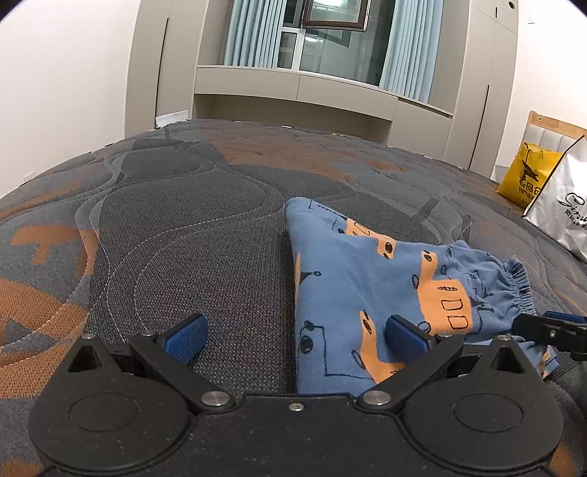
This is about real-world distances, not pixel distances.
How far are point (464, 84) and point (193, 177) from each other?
203.6 centimetres

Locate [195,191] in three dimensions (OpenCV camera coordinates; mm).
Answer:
(-136, -82, 339)

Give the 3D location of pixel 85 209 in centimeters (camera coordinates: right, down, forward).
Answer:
(-25.7, -5.3, 25.4)

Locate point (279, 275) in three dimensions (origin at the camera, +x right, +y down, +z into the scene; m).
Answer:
(-0.014, 0.017, 0.209)

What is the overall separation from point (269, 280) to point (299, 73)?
1.70 meters

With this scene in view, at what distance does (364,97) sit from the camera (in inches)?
60.63

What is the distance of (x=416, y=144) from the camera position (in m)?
1.70

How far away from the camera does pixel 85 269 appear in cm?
17.2

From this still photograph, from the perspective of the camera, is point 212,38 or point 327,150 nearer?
point 327,150

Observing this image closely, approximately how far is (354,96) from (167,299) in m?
1.77

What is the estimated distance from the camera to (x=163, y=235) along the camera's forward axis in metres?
0.23

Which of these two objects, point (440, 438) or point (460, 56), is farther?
point (460, 56)

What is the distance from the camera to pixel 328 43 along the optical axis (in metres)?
1.90

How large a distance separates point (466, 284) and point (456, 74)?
2121 millimetres

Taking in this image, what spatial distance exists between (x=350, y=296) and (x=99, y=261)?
0.20 metres

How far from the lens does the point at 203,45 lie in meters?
1.35

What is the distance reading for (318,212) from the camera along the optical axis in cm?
19.8

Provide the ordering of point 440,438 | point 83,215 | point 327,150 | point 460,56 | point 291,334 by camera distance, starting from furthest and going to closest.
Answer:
point 460,56 > point 327,150 > point 83,215 > point 291,334 > point 440,438

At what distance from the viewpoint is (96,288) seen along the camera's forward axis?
16.1 cm

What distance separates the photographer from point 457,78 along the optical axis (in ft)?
4.77

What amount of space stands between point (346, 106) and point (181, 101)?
3.574 feet

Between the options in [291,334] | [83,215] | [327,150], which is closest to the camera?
[291,334]
